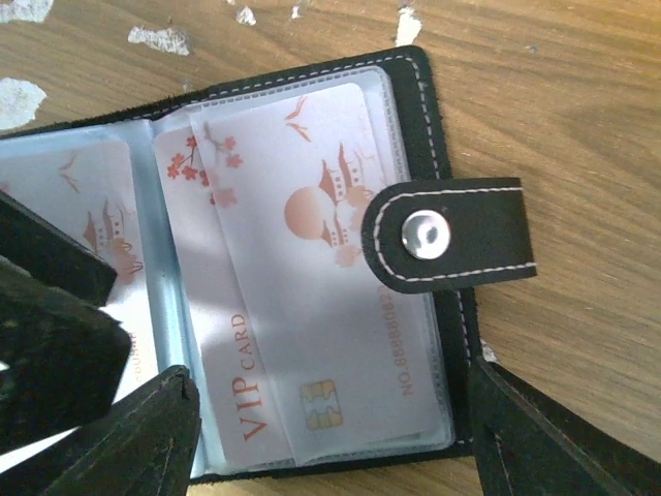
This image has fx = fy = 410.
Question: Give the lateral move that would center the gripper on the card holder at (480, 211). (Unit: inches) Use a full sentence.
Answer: The TCP must translate sideways to align with the card holder at (480, 211), by 1.2 in right.

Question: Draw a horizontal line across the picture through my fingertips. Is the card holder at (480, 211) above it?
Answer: Yes.

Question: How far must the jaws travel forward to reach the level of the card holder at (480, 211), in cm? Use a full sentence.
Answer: The along-axis distance from the fingertips to the card holder at (480, 211) works out to 0.8 cm.

